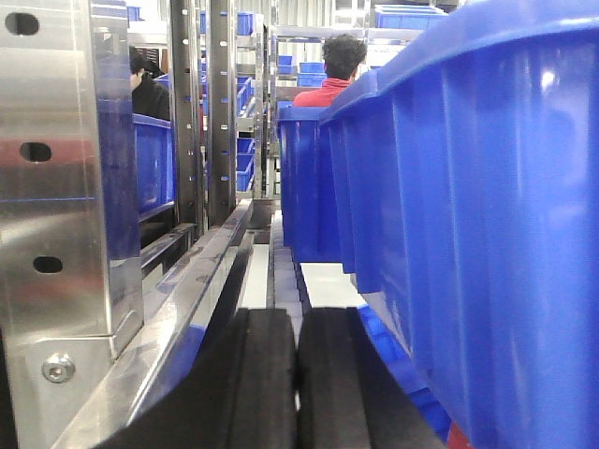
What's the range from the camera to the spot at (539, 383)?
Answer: 15.6 cm
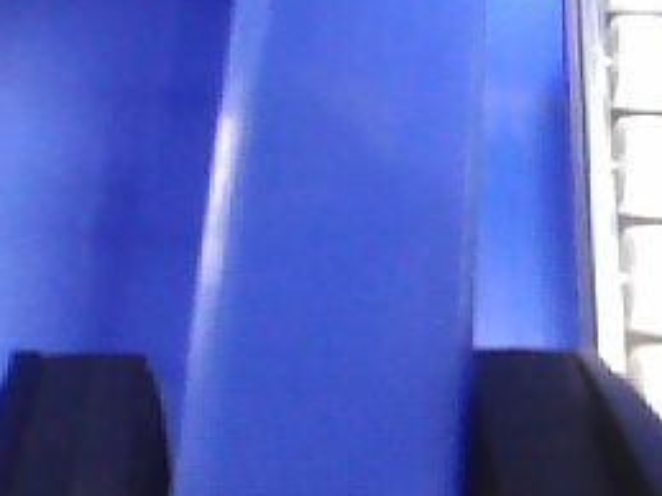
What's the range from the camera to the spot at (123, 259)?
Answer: 28.2 cm
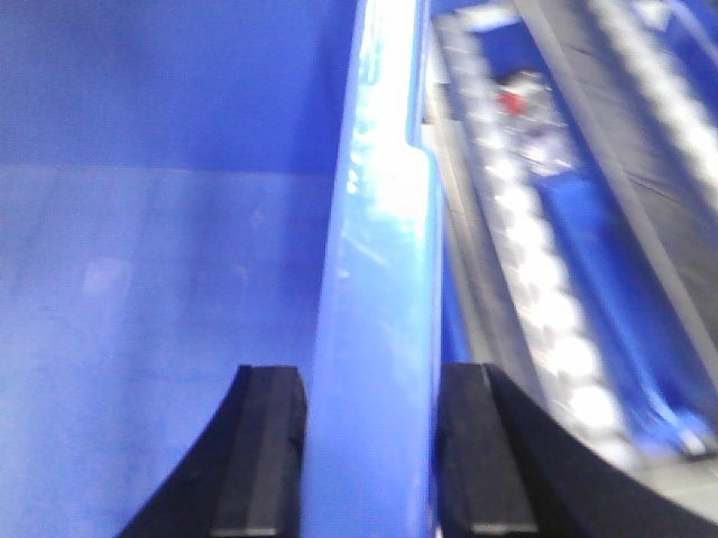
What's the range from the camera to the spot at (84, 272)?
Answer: 29.5 cm
